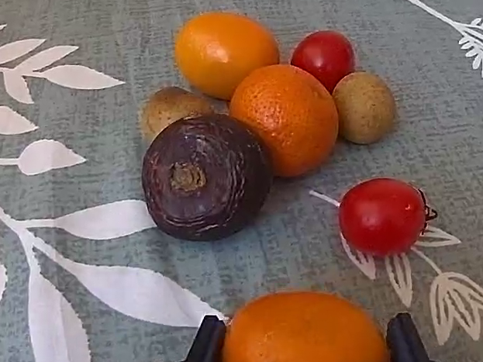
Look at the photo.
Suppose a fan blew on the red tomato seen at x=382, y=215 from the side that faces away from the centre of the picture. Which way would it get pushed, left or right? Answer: left
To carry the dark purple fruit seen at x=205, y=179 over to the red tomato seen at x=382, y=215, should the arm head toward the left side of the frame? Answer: no
